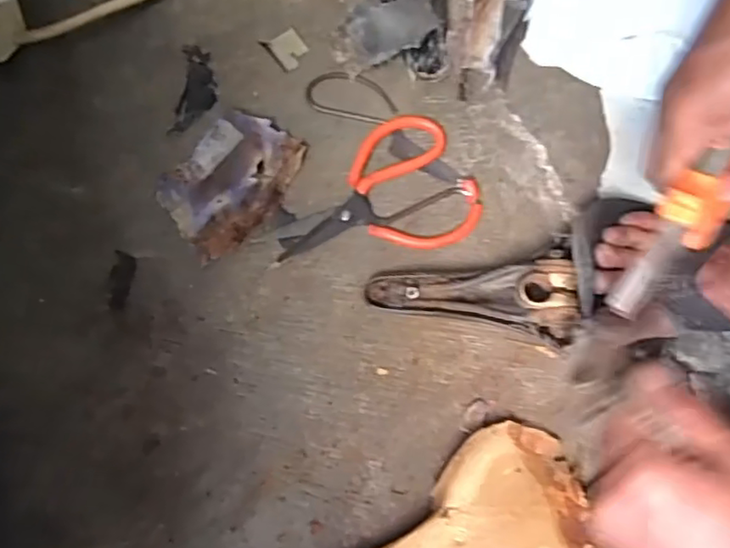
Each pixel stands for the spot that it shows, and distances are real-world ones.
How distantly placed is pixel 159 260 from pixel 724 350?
50.1cm

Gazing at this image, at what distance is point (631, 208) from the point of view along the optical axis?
537mm

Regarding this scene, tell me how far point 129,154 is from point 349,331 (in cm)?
25.7

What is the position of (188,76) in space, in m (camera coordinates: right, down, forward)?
(-0.162, -0.181, 0.556)

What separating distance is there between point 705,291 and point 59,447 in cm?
52.9

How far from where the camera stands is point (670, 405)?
32.0 centimetres

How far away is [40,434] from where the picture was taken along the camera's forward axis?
50.6 centimetres

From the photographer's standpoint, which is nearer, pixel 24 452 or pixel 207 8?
pixel 24 452

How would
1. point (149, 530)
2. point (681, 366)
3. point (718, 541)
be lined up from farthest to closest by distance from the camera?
1. point (681, 366)
2. point (149, 530)
3. point (718, 541)

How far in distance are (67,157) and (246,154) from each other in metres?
0.166

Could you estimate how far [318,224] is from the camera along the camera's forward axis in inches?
21.65

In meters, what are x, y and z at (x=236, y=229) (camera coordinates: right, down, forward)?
(-0.112, -0.039, 0.530)

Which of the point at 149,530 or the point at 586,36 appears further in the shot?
the point at 586,36

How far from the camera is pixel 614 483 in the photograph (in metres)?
0.321

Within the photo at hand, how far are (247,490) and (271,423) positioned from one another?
2.20 inches

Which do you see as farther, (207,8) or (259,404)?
(207,8)

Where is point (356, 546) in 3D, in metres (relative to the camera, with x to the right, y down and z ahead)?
(-0.007, 0.219, 0.499)

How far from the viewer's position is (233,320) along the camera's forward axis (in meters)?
0.532

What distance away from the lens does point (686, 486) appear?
11.79 inches

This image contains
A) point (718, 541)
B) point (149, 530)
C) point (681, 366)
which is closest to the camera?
point (718, 541)

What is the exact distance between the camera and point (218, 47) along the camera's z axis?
58.3 cm

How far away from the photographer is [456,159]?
0.578 m

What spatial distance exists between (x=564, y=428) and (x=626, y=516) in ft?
0.699
